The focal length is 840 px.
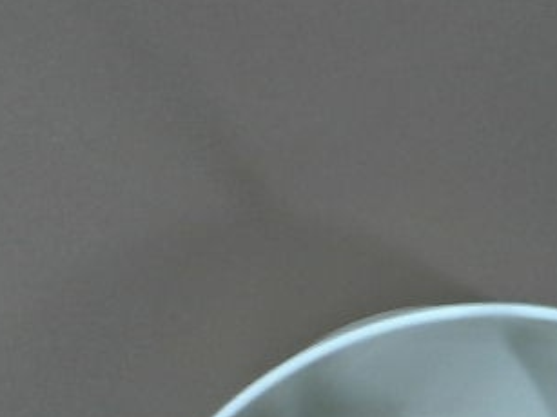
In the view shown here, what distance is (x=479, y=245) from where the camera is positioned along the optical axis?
0.170 metres

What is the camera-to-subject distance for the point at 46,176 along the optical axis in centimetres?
17.1

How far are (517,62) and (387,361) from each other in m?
0.065

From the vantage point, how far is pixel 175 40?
0.167 metres

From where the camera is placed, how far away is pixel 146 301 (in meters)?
0.174

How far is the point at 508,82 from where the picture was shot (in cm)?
16.5

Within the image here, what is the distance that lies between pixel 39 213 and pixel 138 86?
0.104ft

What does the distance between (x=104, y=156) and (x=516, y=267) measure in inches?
3.36

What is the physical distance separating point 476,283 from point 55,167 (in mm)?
87

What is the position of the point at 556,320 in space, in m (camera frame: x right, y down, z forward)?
(0.043, 0.017, 0.130)

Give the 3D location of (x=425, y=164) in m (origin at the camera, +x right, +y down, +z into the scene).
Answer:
(0.030, -0.009, 0.168)

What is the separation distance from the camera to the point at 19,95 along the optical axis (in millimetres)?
169

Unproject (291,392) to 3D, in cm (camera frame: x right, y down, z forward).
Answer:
(0.3, 3.5, 16.7)

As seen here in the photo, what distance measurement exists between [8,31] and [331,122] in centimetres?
6.6

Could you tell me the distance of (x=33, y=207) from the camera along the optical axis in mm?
172

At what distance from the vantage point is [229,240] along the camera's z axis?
0.171 metres

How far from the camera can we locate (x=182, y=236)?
0.172 metres

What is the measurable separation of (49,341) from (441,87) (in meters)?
0.093
